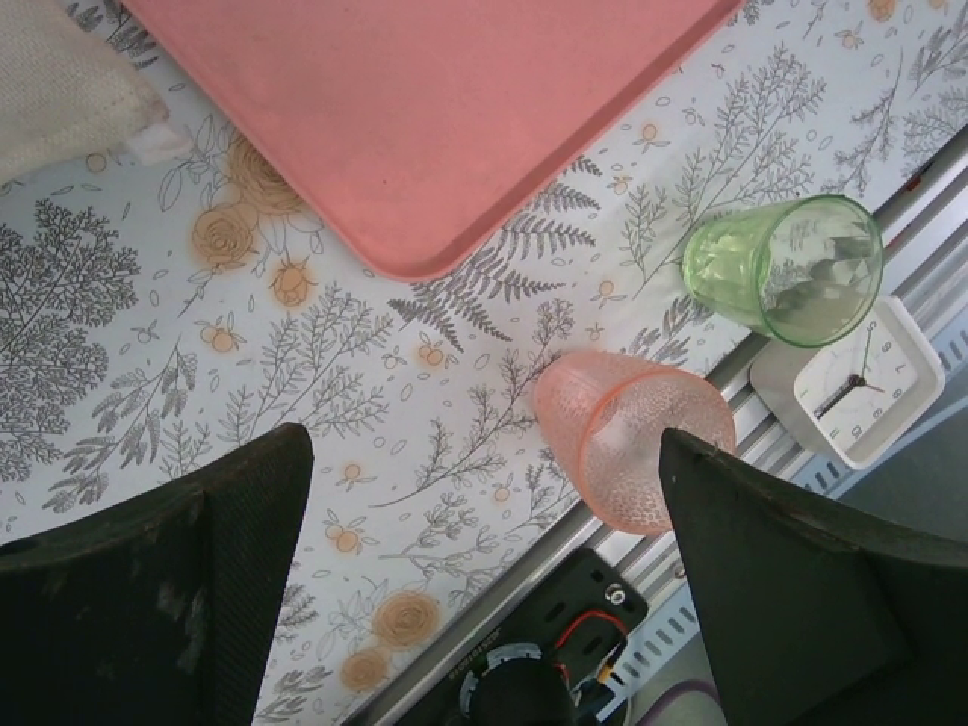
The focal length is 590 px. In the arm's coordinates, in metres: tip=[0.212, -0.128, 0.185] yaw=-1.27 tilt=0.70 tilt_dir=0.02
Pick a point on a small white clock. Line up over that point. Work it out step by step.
Small white clock: pixel (856, 397)
Spot straight below the gripper: (412, 333)
Offset right in the picture ≈ 0.270 m
Offset up in the picture ≈ -0.045 m
Picture right, in the arm's axes = (cos(yaw), sin(yaw)) = (cos(-1.27), sin(-1.27)) = (0.296, -0.955)
Picture up, in the arm's axes = (-sin(yaw), cos(yaw)) = (0.955, 0.296)
Move = offset right × picture right + offset up × picture up = 0.270 × (0.296, -0.955) + (-0.045) × (0.955, 0.296) = (0.037, -0.271) m
Target = tip + move = (0.212, -0.128) + (0.037, -0.271) = (0.249, -0.399) m
Distance to move = √(0.037² + (-0.271)²) = 0.274 m
Already lined up (within 0.02 m)? 0.274 ≥ 0.02, so no
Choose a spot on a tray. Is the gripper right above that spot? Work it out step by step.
Tray: pixel (422, 105)
Spot straight below the gripper: (412, 333)
Offset right in the picture ≈ 0.006 m
Offset up in the picture ≈ 0.115 m
Picture right, in the arm's axes = (cos(yaw), sin(yaw)) = (cos(-1.27), sin(-1.27)) = (0.296, -0.955)
Picture up, in the arm's axes = (-sin(yaw), cos(yaw)) = (0.955, 0.296)
Move = offset right × picture right + offset up × picture up = 0.006 × (0.296, -0.955) + 0.115 × (0.955, 0.296) = (0.112, 0.028) m
Target = tip + move = (0.212, -0.128) + (0.112, 0.028) = (0.324, -0.100) m
Distance to move = √(0.112² + 0.028²) = 0.115 m
Lined up (within 0.02 m)? 0.115 ≥ 0.02, so no
